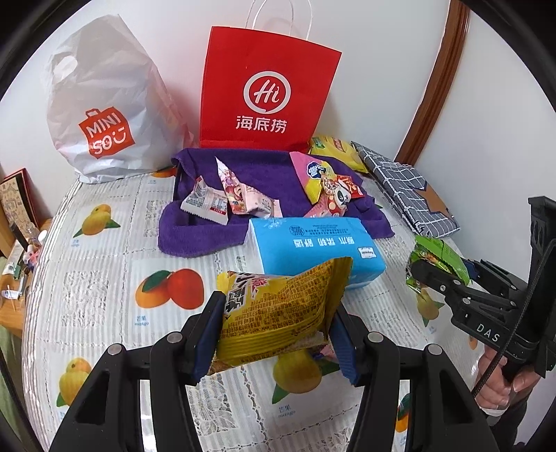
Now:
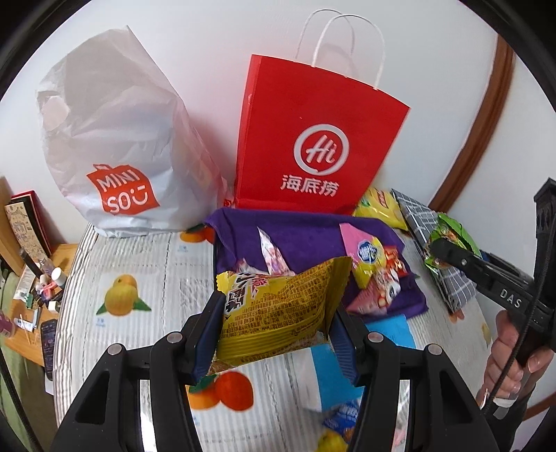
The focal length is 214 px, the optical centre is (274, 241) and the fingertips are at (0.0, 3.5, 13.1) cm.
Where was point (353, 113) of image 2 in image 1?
[290, 61]
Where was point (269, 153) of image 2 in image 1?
[223, 98]
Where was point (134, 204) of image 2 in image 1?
[114, 144]
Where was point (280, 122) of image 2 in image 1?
[230, 72]
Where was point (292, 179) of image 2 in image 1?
[244, 119]
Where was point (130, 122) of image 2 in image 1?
[117, 74]
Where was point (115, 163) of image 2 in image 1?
[103, 106]
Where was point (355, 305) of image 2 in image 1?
[309, 215]
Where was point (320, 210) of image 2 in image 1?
[273, 146]
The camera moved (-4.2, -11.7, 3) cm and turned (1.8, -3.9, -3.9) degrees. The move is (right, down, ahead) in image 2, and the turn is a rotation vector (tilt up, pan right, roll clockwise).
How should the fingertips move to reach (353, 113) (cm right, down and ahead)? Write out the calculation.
Match in image 1: (290, 61)
Lens distortion: too large to triangulate
Estimated depth ~ 23.8 cm
Right of the camera ~ 10.7 cm
Down from the camera ~ -17.4 cm
From the fingertips = (right, down, depth) - fingertips = (10.7, -17.4, 23.8) - (0.0, 3.5, 13.1) = (10.7, -20.9, 10.7) cm
If I closed now, would that point be between the fingertips? no
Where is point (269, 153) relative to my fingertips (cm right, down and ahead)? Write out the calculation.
Match in image 1: (223, 98)
Lens distortion: too large to triangulate
Estimated depth ~ 27.9 cm
Right of the camera ~ -0.7 cm
Down from the camera ~ -12.2 cm
From the fingertips = (right, down, depth) - fingertips = (-0.7, -12.2, 27.9) - (0.0, 3.5, 13.1) = (-0.7, -15.7, 14.8) cm
If I closed now, would that point be between the fingertips? no
